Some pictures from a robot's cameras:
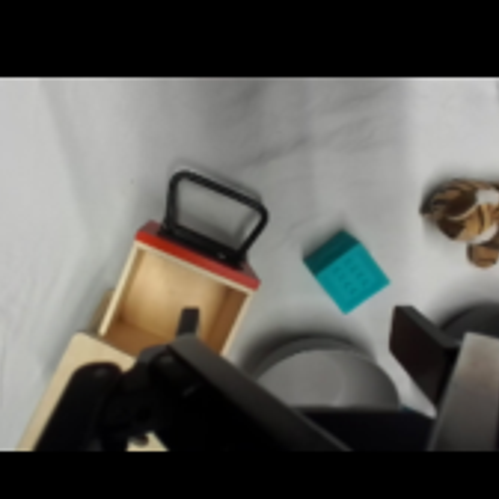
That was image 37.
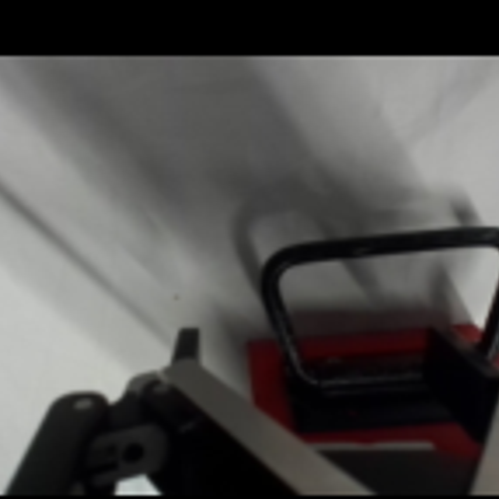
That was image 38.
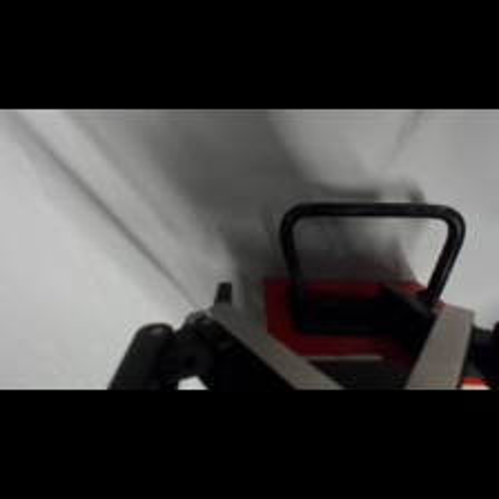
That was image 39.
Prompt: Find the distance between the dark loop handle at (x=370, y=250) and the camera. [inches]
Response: 7.4 inches

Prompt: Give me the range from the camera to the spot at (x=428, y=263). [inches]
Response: 7.6 inches

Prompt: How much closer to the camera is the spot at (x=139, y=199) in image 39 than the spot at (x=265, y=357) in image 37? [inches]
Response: 10.1 inches

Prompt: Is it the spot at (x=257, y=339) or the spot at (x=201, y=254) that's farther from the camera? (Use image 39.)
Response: The spot at (x=201, y=254)

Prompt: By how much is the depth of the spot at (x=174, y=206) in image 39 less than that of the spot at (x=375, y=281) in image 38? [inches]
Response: 1.1 inches

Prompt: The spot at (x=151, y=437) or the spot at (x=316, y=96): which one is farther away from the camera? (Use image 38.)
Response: The spot at (x=316, y=96)

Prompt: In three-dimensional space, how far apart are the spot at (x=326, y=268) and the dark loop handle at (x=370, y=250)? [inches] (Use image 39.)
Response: 1.3 inches

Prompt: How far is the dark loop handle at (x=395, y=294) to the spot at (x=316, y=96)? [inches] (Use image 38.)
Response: 4.0 inches

